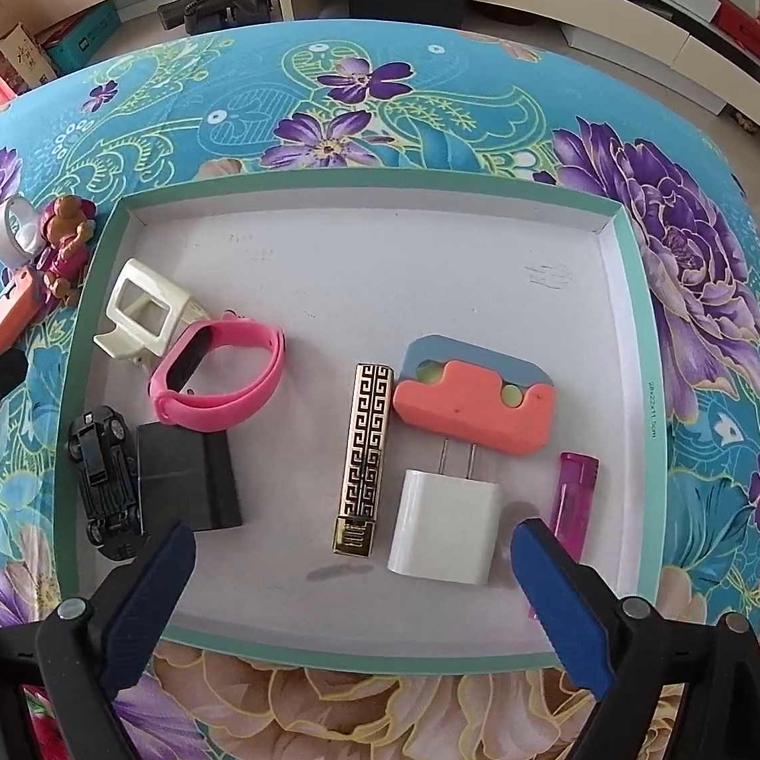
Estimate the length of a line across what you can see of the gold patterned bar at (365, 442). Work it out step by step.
True size ≈ 8.1 cm
Edges: (351, 556), (376, 364)
Apparent size = √((376 − 351)² + (556 − 364)²) = 194 px
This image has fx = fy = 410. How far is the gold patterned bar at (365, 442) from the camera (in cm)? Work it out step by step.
Depth = focal length × true size ÷ apparent size = 410 × 8.1 ÷ 194 = 17.1 cm
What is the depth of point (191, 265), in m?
0.21
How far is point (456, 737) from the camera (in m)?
0.16
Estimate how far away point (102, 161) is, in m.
0.23
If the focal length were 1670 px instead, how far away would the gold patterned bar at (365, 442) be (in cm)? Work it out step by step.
Depth = focal length × true size ÷ apparent size = 1670 × 8.1 ÷ 194 = 69.7 cm
